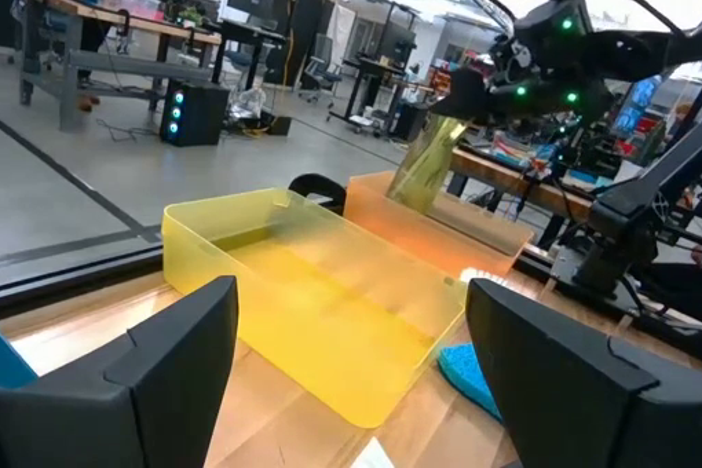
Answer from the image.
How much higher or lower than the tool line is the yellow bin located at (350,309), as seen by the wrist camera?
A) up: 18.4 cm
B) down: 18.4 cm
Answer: B) down: 18.4 cm
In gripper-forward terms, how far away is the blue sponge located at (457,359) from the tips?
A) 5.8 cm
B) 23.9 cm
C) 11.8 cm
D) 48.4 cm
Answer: B) 23.9 cm
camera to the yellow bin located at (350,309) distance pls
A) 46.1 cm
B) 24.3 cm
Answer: A) 46.1 cm
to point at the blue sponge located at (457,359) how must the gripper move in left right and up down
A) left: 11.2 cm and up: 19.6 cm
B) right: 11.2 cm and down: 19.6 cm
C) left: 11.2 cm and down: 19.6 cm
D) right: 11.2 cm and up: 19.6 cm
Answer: B) right: 11.2 cm and down: 19.6 cm
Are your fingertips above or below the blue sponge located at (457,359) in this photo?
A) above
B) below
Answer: A) above
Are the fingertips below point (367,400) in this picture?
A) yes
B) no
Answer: B) no
